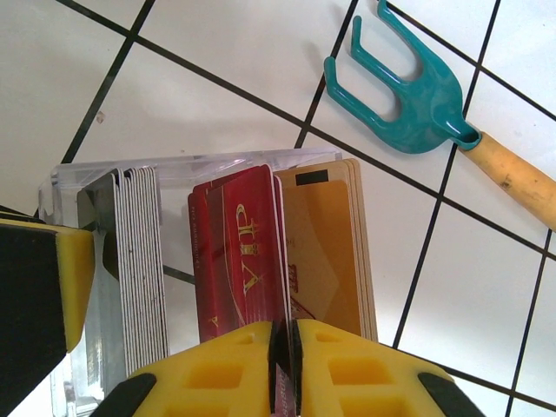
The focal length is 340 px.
Measured from the camera, the red card at <243, 261> is 103 millimeters away.
The image puts pixel <495, 373> at a depth of 224 millimeters.
From the viewpoint of this photo, pixel <132, 114> is 166 millimeters away.
Measured point to point, the red card at <243, 261> and pixel <495, 373> are 217 millimeters apart.
The range offset of pixel <103, 233> beyond pixel <263, 370> is 56 millimeters.
